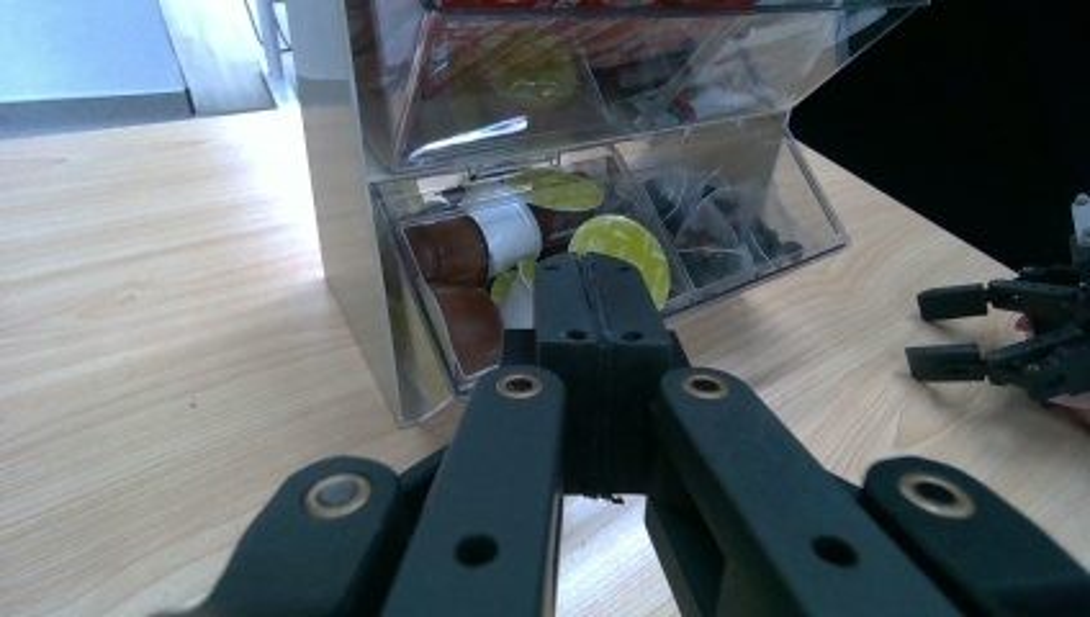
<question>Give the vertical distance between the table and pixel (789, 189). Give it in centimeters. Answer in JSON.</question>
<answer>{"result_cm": 9.0}</answer>
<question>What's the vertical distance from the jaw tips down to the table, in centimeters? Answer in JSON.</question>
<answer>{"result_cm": 18.3}</answer>
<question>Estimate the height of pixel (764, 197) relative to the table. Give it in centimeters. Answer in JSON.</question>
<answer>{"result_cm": 8.1}</answer>
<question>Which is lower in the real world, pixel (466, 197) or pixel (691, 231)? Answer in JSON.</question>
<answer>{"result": "pixel (691, 231)"}</answer>
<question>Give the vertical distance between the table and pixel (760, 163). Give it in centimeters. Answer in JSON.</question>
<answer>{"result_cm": 9.7}</answer>
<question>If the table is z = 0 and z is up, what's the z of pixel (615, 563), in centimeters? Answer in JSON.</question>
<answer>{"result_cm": 0.0}</answer>
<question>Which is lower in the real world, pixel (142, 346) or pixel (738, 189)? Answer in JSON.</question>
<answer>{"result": "pixel (142, 346)"}</answer>
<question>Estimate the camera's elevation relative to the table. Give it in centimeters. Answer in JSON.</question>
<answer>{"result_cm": 25.4}</answer>
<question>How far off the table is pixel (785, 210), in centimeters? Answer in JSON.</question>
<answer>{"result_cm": 8.0}</answer>
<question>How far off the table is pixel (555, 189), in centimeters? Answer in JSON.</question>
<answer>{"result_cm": 10.0}</answer>
